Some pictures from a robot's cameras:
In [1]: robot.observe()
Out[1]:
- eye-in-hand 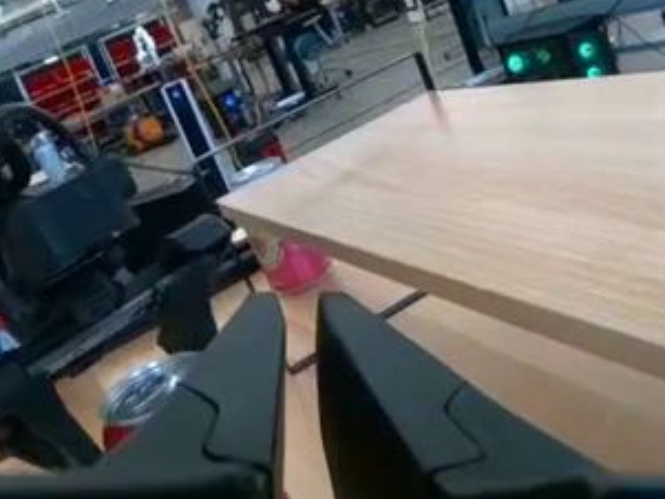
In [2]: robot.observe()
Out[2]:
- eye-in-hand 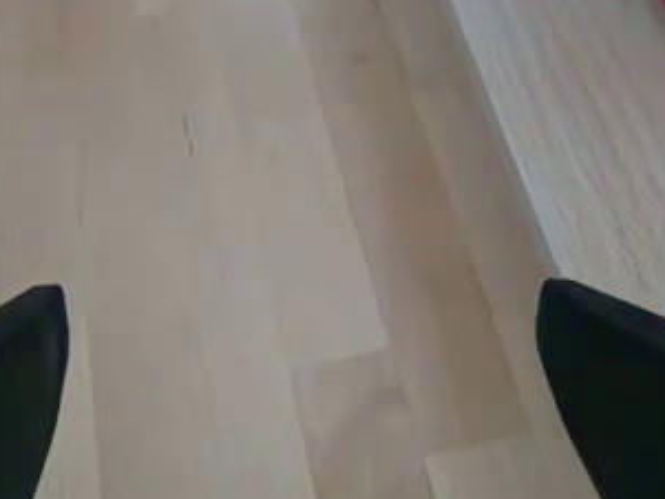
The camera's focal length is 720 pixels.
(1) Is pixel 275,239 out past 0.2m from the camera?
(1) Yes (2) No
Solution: (1) Yes
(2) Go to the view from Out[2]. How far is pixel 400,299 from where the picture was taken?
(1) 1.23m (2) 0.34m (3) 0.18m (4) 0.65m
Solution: (2) 0.34m
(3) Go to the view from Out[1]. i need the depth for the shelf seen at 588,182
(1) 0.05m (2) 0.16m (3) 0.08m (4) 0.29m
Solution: (4) 0.29m
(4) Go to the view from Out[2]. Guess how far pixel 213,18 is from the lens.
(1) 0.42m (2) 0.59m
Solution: (1) 0.42m
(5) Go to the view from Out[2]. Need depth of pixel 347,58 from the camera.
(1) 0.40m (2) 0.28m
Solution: (1) 0.40m
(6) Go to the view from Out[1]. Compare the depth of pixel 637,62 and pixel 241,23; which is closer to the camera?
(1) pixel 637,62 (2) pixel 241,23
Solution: (1) pixel 637,62
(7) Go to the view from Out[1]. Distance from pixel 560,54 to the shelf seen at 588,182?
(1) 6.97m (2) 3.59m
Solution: (2) 3.59m
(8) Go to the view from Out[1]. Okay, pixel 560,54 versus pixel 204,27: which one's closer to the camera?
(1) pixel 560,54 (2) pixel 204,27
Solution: (1) pixel 560,54
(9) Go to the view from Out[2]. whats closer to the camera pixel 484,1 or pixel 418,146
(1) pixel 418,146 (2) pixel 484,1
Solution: (2) pixel 484,1
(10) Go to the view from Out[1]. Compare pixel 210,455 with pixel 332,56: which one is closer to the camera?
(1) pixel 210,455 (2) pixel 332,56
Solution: (1) pixel 210,455
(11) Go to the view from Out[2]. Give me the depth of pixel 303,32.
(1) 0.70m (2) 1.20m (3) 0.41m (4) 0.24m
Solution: (3) 0.41m
